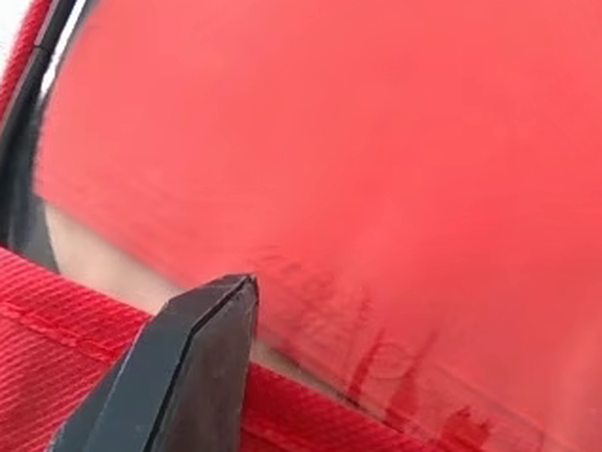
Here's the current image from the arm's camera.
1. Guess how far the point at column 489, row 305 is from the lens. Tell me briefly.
In camera coordinates, the point at column 489, row 305 has a depth of 14.2 cm.
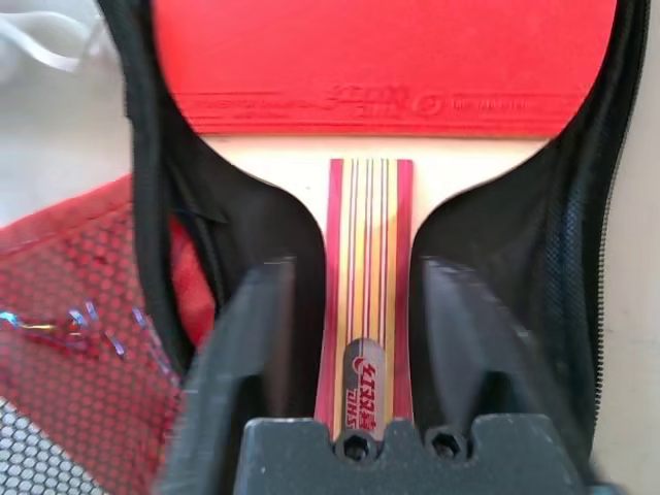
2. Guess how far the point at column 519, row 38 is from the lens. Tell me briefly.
In camera coordinates, the point at column 519, row 38 has a depth of 10.8 cm.
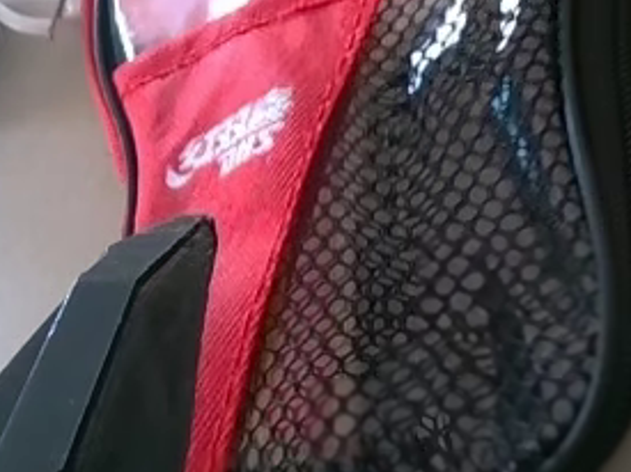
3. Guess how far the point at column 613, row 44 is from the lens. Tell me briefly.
In camera coordinates, the point at column 613, row 44 has a depth of 17.2 cm.
